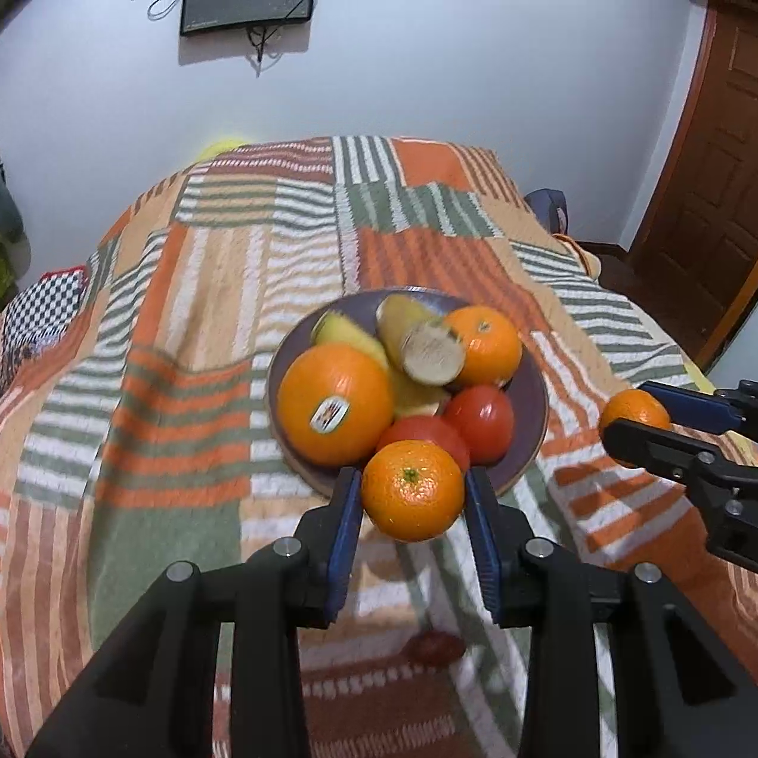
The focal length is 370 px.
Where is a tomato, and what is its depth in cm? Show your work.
Location: (479, 412)
Edges: (465, 389), (504, 454)
Span in pixels = √((504 - 465)² + (454 - 389)²) = 76 px
Real span ≈ 4.5 cm
Distance = focal length · real span / span in pixels = 370 · 4.5 / 76 = 21.9 cm
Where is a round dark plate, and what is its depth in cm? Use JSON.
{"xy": [525, 391], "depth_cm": 25.7}
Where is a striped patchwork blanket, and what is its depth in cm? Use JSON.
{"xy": [117, 448], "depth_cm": 16.9}
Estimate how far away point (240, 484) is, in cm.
19.1
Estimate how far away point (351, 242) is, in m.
0.361
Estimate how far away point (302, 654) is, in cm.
13.6
